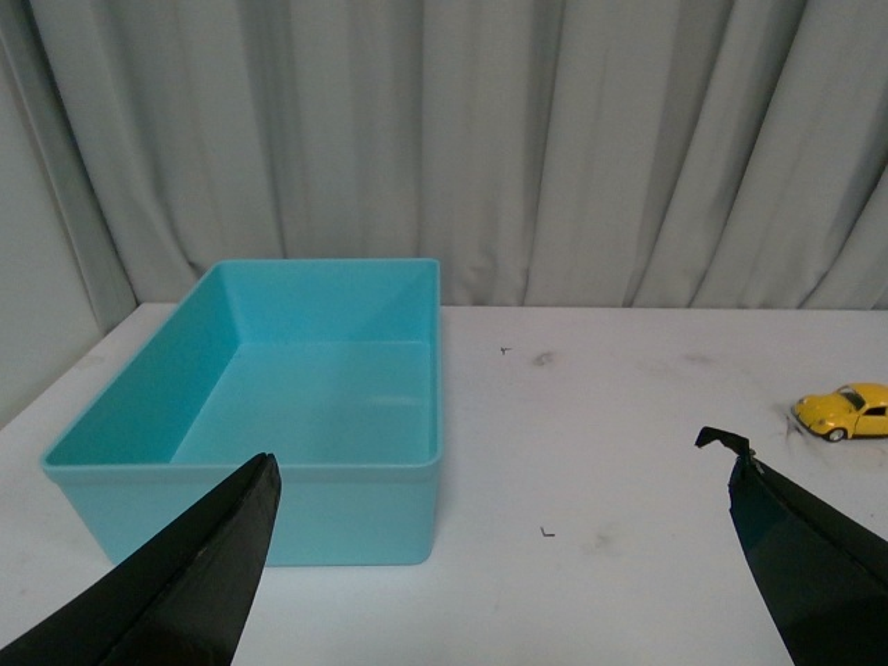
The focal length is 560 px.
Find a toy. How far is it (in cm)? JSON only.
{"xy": [852, 410], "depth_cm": 47.6}
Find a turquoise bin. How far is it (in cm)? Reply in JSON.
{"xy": [325, 398], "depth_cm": 54.4}
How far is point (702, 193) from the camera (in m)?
0.613
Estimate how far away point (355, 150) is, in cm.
58.4
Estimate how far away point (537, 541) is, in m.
0.400
